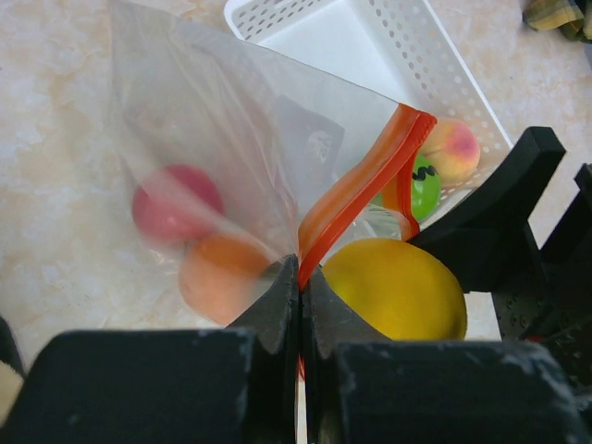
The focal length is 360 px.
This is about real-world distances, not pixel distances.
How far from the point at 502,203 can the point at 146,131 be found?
0.331 metres

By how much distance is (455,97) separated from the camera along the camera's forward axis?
41.9 centimetres

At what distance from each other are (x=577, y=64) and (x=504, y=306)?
0.583m

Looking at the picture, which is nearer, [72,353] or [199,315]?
[72,353]

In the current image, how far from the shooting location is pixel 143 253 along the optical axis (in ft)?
1.180

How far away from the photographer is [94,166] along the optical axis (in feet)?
1.151

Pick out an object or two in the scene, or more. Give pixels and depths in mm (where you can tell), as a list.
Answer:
- apple (176,203): 361 mm
- white basket (444,65): 405 mm
- zipper (356,190): 121 mm
- orange (222,277)
- zip-top bag (213,139): 386 mm

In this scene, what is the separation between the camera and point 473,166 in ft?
1.336

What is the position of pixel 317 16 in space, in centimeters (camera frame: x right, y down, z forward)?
(2.0, -24.8, 43.1)

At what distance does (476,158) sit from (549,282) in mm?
291

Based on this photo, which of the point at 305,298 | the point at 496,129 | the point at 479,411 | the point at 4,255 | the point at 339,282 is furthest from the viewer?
the point at 496,129

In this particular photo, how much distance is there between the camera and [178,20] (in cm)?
38.0

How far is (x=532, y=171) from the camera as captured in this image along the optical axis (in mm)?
152

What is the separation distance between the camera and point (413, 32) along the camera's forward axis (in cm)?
41.3

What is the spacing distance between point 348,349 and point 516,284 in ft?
0.588

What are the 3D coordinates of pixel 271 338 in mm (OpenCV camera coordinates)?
(-6, 23, 73)

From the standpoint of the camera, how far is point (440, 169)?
40.0cm

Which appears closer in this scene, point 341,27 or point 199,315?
point 199,315
